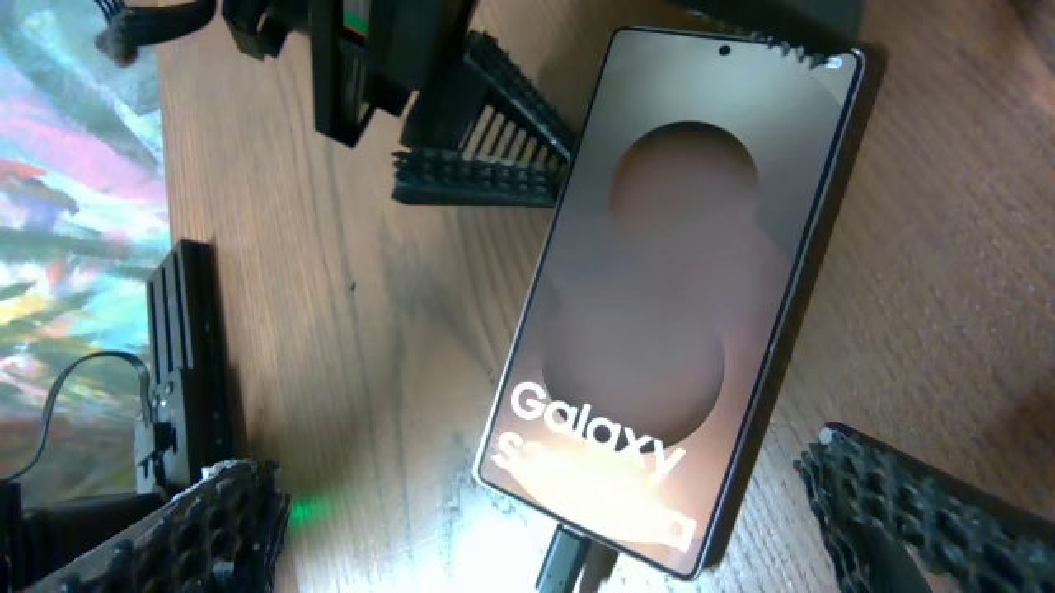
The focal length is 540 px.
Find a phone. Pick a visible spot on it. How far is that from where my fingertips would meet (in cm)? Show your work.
Where the fingertips would meet: pixel (521, 490), depth ≈ 9.5 cm
Phone: pixel (628, 410), depth ≈ 17.1 cm
Ahead = object depth − fingertip depth = 17.1 − 9.5 = 7.6 cm
Right of the fingertips ≈ 3.4 cm
Down from the fingertips ≈ 0.3 cm
Total distance = √(ahead² + right² + down²) = √(7.6² + 3.4² + 0.3²) = 8.3 cm
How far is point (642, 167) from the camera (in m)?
0.177
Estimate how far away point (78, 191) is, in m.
0.751
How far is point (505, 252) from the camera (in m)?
0.226
